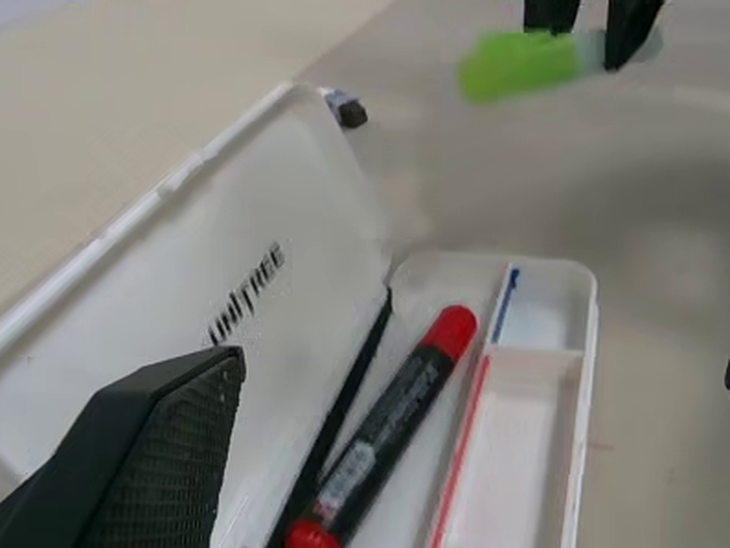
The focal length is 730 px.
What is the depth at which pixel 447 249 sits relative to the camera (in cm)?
34.1

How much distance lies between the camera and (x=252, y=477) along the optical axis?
216mm

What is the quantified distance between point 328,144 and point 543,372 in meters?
0.122

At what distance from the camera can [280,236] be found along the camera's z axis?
0.845 ft

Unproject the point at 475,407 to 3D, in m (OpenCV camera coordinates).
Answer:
(0.038, 0.046, 0.244)

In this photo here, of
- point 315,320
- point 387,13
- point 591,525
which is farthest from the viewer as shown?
point 387,13

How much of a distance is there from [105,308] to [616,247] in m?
0.229

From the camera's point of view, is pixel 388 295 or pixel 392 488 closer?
pixel 392 488

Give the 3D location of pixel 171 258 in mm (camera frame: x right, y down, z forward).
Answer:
(-54, -4, 211)

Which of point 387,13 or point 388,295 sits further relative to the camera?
point 387,13

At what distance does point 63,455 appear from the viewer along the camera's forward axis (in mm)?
71

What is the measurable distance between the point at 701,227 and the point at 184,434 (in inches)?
12.26

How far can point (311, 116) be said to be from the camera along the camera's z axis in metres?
0.287

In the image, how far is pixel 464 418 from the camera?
9.29 inches

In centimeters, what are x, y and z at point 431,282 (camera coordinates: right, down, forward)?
(2.8, 0.4, 31.2)

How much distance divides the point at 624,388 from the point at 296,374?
0.116 m

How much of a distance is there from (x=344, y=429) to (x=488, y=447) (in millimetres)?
48

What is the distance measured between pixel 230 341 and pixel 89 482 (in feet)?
0.523

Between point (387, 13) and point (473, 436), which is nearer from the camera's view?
point (473, 436)

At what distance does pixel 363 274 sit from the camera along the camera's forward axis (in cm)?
29.8

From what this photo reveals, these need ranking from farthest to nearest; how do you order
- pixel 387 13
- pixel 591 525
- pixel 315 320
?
1. pixel 387 13
2. pixel 315 320
3. pixel 591 525

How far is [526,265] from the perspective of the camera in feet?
1.003

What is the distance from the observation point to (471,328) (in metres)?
0.278
